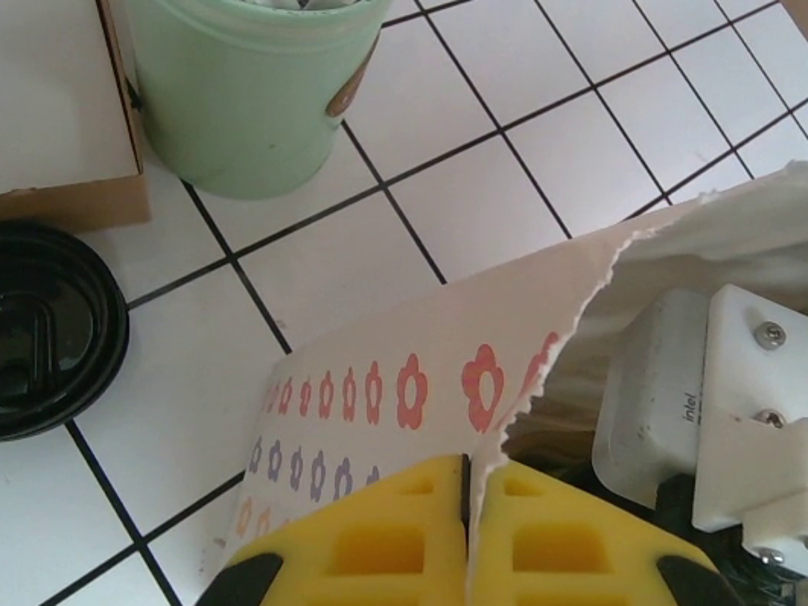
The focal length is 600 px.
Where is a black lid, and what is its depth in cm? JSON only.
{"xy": [54, 318], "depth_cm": 26.4}
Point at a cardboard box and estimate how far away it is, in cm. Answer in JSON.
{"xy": [32, 70], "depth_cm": 28.2}
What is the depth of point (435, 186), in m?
0.383
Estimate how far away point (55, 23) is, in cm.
29.3
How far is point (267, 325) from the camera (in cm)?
31.8
